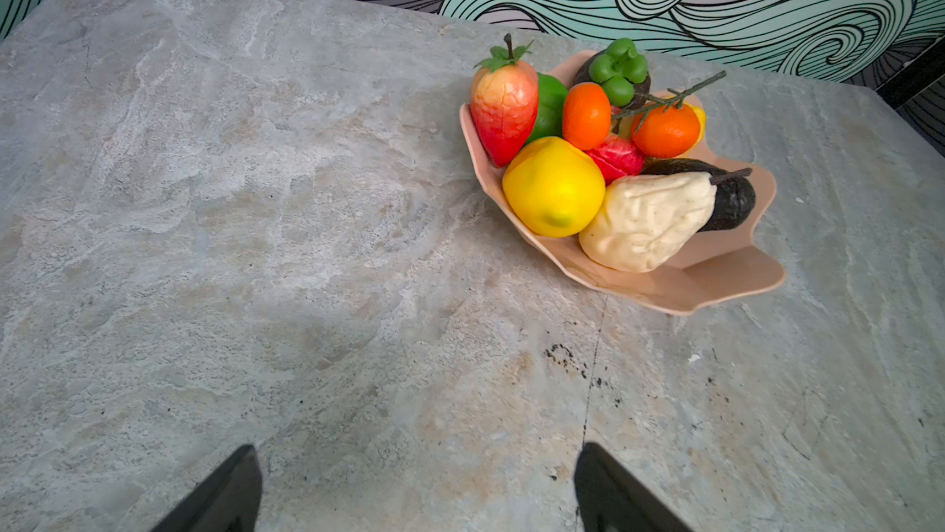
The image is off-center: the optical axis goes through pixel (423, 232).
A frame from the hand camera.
Measured from the camera, what are the coordinates of the dark avocado along x right, y down, z forward? Please use centimeters. (22.1, -3.1, 26.1)
how far is the pale pear from the camera along each axis (x right, y down, z forward)? give three numbers in centimeters. (15.1, -1.5, 25.0)
